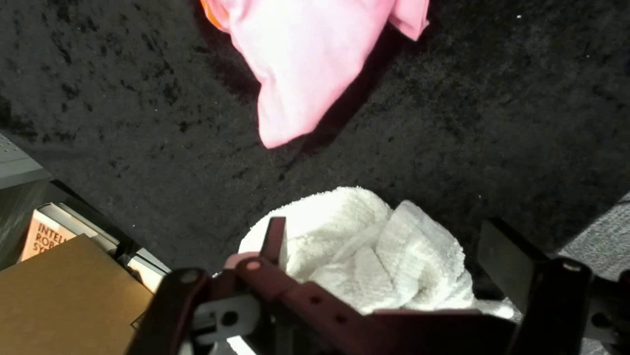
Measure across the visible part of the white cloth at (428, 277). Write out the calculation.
Actual span ≈ 15.4 cm
Edge pixels: (283, 206), (508, 317)
Apparent span = √((508 - 283)² + (317 - 206)²) = 251 px
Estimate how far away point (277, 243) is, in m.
0.13
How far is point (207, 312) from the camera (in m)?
0.11
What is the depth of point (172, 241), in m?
0.29
